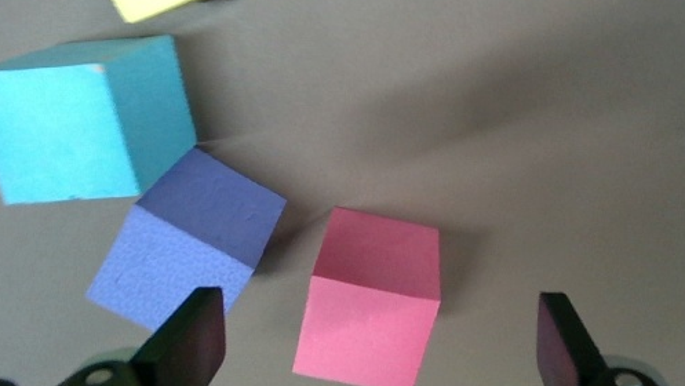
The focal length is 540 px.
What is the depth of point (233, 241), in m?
0.243
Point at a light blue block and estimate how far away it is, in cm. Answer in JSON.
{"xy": [155, 263], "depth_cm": 23.6}
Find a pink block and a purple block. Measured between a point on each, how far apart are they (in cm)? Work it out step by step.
Pink block: pixel (375, 290), depth ≈ 23.9 cm
Purple block: pixel (200, 228), depth ≈ 23.8 cm
Offset across the image ≈ 8.3 cm
Depth offset = 23.9 - 23.8 = 0.1 cm
Distance = sqrt(offset across the image^2 + depth offset^2) = sqrt(8.3^2 + 0.1^2) = 8.3 cm
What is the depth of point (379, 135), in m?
0.277
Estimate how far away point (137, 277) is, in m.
0.239
